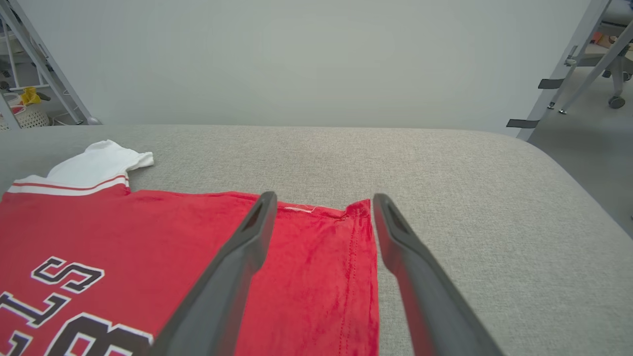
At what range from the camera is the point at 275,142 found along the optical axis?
0.36 meters

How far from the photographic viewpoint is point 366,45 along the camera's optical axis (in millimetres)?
477

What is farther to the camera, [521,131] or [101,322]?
[521,131]

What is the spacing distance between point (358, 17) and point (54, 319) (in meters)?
0.56

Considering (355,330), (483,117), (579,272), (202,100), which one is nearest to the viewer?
(355,330)

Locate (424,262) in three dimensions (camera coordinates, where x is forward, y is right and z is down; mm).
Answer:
(70, 32, 25)

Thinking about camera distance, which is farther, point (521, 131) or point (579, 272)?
point (521, 131)

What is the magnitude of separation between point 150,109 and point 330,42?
527 millimetres

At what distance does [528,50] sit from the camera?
43.6cm

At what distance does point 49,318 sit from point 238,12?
527mm

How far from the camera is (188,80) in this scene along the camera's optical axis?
23.20 inches

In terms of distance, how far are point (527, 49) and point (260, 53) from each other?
52.1 centimetres

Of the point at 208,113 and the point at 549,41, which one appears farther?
the point at 208,113

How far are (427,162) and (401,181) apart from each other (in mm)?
57

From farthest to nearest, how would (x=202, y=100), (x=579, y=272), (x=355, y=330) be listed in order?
1. (x=202, y=100)
2. (x=579, y=272)
3. (x=355, y=330)

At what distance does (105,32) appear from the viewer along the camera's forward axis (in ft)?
1.76

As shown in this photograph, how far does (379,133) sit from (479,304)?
269 millimetres

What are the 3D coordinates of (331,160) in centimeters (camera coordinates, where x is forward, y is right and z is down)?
(31.7, 2.2, -2.0)

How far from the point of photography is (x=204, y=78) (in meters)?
0.58

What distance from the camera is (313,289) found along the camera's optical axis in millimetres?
185

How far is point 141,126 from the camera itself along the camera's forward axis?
42.5 centimetres

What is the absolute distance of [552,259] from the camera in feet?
0.68

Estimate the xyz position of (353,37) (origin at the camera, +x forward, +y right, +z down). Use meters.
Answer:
(0.471, 0.076, -0.270)
